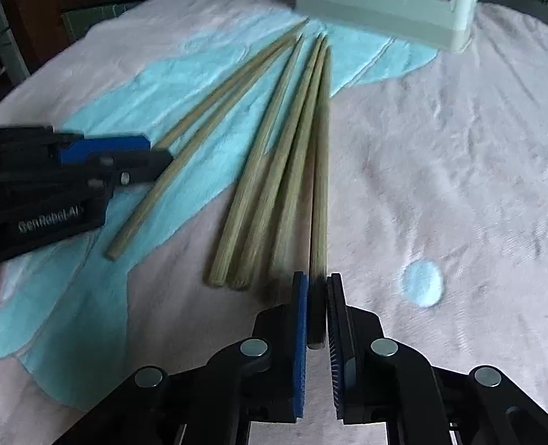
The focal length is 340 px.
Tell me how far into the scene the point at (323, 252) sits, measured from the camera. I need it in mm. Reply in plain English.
Seen from the camera, the point at (323, 252) lies at a depth of 141 mm.

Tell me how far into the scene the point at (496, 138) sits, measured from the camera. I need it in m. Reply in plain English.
The point at (496, 138) sits 0.17 m from the camera.

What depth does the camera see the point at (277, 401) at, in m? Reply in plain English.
The range from the camera to the point at (277, 401) is 0.07 m.

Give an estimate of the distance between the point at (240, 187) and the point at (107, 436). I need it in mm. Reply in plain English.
The actual distance between the point at (240, 187) and the point at (107, 436) is close to 136 mm.

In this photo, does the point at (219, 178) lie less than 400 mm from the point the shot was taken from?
Yep

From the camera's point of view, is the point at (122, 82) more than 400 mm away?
Nope

